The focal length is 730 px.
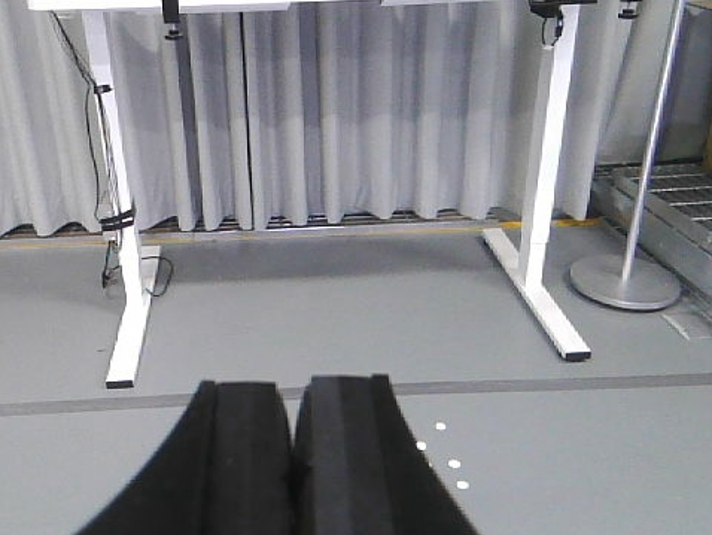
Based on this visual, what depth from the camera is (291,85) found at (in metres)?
2.08

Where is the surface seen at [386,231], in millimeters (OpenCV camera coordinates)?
(95, -113, 2334)

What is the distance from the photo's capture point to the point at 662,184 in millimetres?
2190

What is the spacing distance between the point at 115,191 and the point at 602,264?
1.32m

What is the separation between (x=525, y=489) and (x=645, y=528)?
198 mm

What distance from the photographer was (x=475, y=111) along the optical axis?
87.81 inches

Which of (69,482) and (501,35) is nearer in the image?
(69,482)

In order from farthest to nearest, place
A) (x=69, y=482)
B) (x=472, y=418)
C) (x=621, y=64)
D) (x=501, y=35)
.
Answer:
1. (x=621, y=64)
2. (x=501, y=35)
3. (x=472, y=418)
4. (x=69, y=482)

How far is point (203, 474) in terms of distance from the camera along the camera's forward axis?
0.10 m

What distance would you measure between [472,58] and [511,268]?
61.9cm

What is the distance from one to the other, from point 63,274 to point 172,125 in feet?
1.75

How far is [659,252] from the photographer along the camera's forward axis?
2.12 m

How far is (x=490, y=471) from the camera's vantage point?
1420 millimetres

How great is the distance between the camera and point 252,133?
6.987 feet

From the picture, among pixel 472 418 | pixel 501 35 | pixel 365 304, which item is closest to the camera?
pixel 472 418

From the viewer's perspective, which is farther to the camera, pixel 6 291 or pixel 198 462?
pixel 6 291

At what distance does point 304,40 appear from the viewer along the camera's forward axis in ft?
6.74

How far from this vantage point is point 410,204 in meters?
2.40

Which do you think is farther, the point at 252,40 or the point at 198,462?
the point at 252,40

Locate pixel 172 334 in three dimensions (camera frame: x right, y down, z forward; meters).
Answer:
(-0.456, 0.167, 1.804)

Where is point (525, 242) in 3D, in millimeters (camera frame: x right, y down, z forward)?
(436, -67, 1963)

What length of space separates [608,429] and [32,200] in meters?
1.69

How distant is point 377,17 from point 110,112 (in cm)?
82.3
